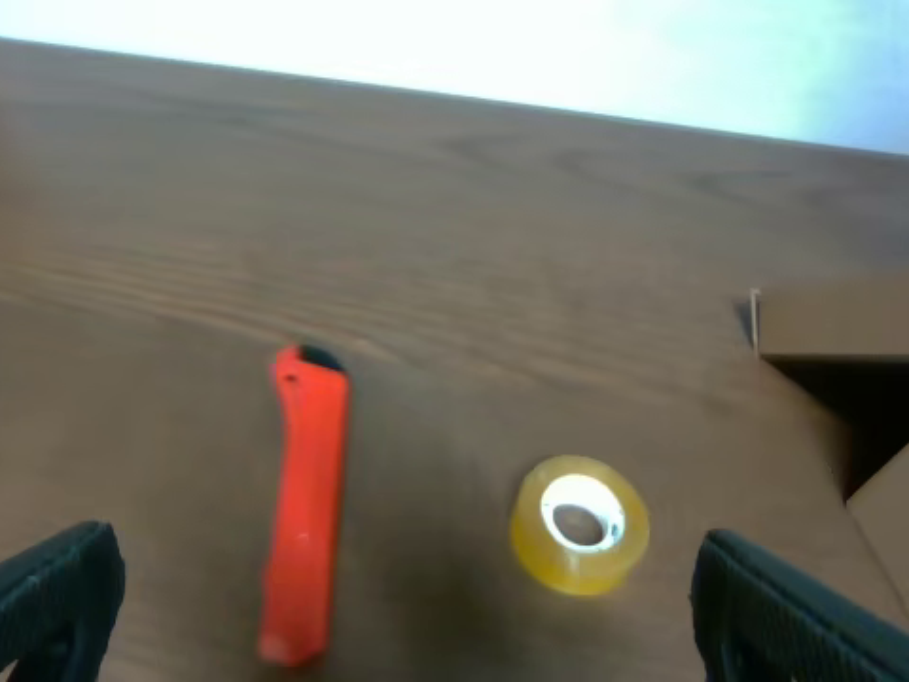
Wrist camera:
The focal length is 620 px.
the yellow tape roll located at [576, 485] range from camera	27 cm
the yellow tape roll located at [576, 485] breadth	5 cm
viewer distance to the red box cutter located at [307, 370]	30 cm
